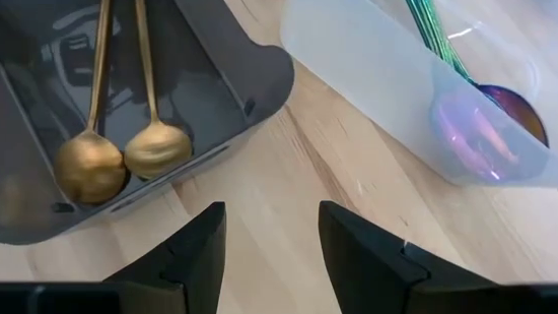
Operator: If someone blew on the gold spoon located at 159,148 from the side facing the middle of the photo, which way would it drift in the image, left or right?
Robot: left
Operator: If the gripper's shell got scuffed by the gold spoon located at 159,148, which side, left or right in the camera's view, would the scuff least likely be on?
Robot: right
